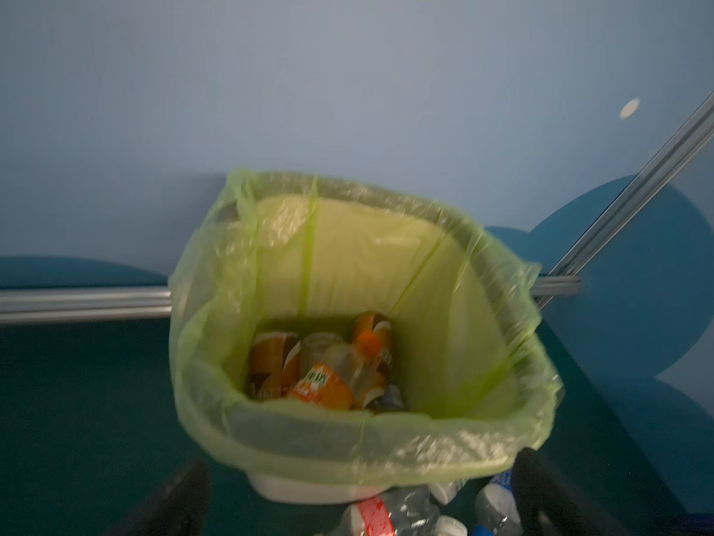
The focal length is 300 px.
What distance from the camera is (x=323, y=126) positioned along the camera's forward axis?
1.162ft

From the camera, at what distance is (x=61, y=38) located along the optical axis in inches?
9.85

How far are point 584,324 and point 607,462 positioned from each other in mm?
280

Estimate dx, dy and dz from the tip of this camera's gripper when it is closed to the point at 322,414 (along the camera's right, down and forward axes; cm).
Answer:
(-1.7, 1.3, 6.0)

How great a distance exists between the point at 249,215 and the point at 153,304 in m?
0.27

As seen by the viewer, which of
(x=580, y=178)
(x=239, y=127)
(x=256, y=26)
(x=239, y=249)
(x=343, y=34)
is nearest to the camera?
(x=239, y=249)

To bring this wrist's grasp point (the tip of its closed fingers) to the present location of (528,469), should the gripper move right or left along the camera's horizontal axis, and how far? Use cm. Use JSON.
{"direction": "right", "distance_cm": 4.8}

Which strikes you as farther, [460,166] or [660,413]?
[660,413]

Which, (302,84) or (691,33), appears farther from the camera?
(691,33)

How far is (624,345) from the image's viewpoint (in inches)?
23.94

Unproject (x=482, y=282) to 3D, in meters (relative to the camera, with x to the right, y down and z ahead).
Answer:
(0.115, 0.014, 0.275)

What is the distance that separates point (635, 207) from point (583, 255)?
0.12m

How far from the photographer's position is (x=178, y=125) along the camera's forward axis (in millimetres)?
313

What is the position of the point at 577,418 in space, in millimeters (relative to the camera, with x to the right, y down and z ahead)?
(405, 258, 534)

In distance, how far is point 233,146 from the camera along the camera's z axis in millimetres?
342

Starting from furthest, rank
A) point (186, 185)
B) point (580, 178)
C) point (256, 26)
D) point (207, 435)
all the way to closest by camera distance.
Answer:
point (580, 178) → point (186, 185) → point (256, 26) → point (207, 435)

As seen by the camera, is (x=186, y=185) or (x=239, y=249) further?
(x=186, y=185)

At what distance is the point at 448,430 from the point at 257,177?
234mm

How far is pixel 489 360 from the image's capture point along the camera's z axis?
247 mm

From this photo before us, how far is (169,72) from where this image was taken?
28.3 cm

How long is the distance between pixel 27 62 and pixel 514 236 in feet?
2.22

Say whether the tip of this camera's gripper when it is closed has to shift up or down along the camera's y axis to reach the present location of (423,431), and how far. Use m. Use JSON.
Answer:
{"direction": "down", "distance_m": 0.024}

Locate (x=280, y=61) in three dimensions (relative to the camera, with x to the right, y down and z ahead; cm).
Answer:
(-7.4, -18.3, 30.1)

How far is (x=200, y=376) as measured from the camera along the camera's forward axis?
0.472 ft

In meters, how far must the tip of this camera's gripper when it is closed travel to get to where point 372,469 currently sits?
0.06

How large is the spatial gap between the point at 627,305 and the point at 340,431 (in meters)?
0.72

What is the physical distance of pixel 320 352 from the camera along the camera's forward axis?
366 mm
